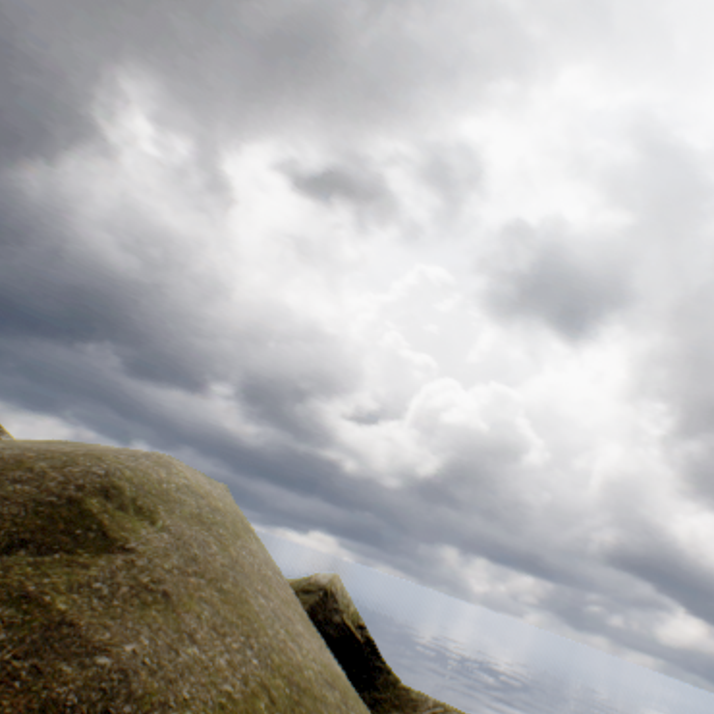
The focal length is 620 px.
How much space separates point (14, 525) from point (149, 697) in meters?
2.71

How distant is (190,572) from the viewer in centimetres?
803

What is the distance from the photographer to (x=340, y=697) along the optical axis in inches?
344

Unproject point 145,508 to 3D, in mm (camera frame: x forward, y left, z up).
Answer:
(8662, 2632, -1925)

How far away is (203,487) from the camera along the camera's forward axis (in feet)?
35.6

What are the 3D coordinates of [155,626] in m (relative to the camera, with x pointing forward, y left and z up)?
(6.88, 1.96, -2.70)

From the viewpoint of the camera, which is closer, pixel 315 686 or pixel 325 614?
pixel 315 686

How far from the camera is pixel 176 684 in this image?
642cm

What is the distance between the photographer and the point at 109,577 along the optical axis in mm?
7212

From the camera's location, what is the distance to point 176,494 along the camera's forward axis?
9.71 metres

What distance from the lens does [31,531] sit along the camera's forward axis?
759 cm

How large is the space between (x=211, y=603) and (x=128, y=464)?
9.37 feet

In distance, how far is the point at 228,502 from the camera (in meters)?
11.9

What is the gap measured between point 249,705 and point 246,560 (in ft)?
9.58

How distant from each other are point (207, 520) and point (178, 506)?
50cm

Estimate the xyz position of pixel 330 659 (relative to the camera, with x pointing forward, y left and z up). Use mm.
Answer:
(10402, 296, -4760)

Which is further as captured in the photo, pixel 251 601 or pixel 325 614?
pixel 325 614

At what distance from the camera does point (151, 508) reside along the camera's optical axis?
8702 mm

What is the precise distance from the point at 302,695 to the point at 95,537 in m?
3.01

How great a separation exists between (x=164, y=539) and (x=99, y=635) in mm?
1886
